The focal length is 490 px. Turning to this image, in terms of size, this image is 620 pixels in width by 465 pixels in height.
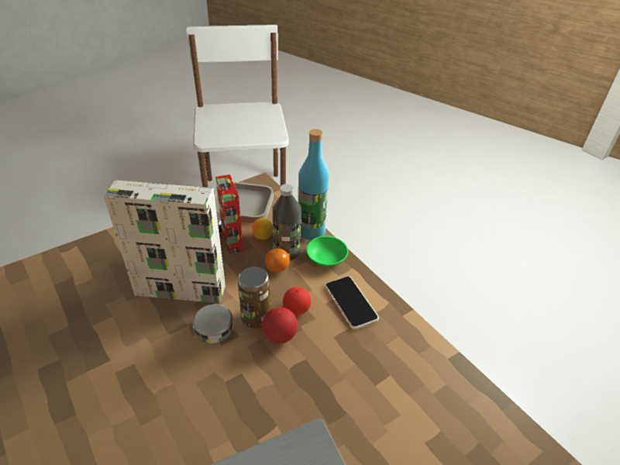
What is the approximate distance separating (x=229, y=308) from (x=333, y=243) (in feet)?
1.059

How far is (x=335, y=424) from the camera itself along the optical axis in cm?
90.6

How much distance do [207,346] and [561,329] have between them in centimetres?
165.5

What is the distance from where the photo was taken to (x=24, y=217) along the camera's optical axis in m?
2.490

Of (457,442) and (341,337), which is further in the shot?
(341,337)

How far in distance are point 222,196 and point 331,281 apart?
1.078 feet

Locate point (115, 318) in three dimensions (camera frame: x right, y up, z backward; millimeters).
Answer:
(-430, -190, -1074)

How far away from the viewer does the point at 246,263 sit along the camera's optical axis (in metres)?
1.215

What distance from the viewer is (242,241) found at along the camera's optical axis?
4.181ft

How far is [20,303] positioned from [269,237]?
0.593m

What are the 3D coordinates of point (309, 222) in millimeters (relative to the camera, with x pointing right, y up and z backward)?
(-1, 25, -1249)

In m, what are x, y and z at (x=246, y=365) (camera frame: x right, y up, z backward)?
(-0.131, -0.273, -0.995)

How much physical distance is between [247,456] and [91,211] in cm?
205.5

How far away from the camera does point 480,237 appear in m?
2.485

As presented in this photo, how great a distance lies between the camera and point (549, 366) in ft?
6.287

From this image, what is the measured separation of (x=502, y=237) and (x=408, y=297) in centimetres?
69.5

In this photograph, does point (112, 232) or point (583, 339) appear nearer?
point (112, 232)

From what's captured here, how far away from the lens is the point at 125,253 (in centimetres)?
103.4

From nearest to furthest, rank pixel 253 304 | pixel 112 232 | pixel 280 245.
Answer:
pixel 253 304, pixel 280 245, pixel 112 232

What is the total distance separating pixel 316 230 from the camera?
1.269 meters

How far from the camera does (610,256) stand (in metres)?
2.411

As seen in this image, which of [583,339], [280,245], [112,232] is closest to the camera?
[280,245]
